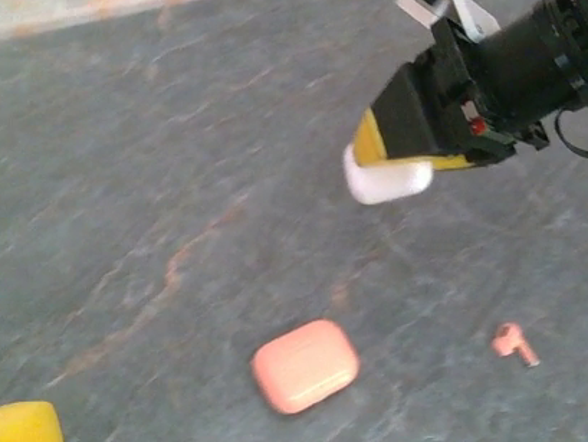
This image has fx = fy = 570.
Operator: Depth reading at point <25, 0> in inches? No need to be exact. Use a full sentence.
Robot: The distance between the lens and point <25, 0> is 20 inches.
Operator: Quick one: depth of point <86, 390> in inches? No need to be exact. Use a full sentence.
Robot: The z-distance from the camera to point <86, 390> is 13 inches.
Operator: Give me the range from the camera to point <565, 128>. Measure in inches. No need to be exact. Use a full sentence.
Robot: From the viewpoint of this photo, point <565, 128> is 20 inches away.
